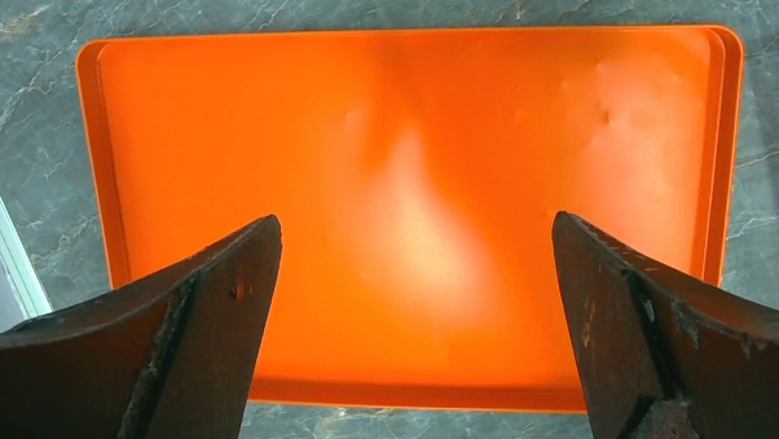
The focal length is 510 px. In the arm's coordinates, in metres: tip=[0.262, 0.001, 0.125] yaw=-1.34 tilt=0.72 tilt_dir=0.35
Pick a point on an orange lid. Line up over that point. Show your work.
Orange lid: pixel (414, 174)
Where the gripper would land: (441, 159)
Gap right in the picture ≈ -0.014 m
Gap up in the picture ≈ -0.008 m
Picture right, in the arm's axes = (cos(yaw), sin(yaw)) = (cos(-1.34), sin(-1.34)) = (0.229, -0.973)
Picture up, in the arm's axes = (-sin(yaw), cos(yaw)) = (0.973, 0.229)
Move = gap right * picture right + gap up * picture up = -0.014 * (0.229, -0.973) + (-0.008) * (0.973, 0.229) = (-0.011, 0.012) m
New position = tip + move = (0.262, 0.001) + (-0.011, 0.012) = (0.251, 0.013) m
Distance to move = sqrt((-0.011)^2 + 0.012^2) = 0.016 m
Already lined up (within 0.02 m)? 0.016 < 0.02, so yes
